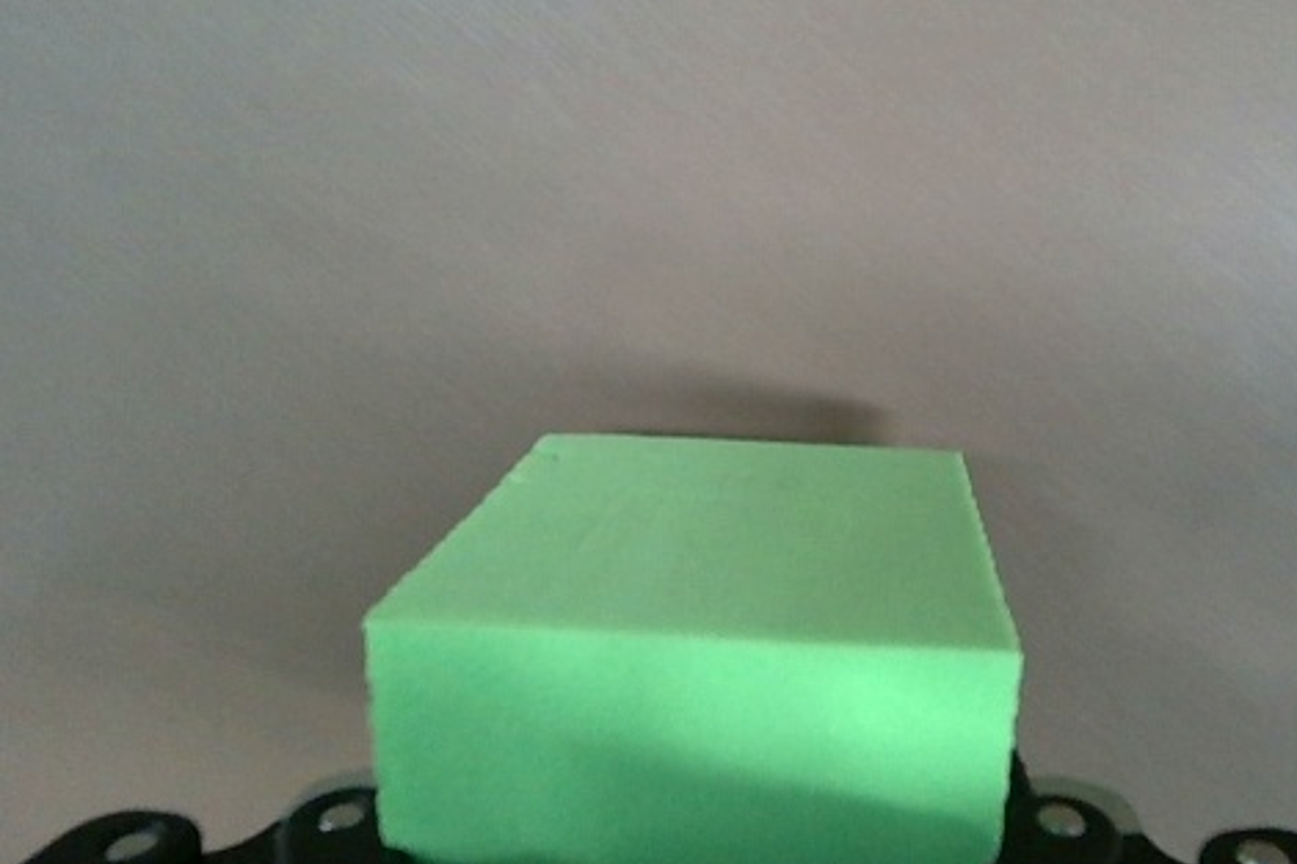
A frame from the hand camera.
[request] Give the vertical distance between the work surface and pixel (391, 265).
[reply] 0 millimetres
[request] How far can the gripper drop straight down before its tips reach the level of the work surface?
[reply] 18 millimetres
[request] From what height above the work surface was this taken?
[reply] 167 millimetres
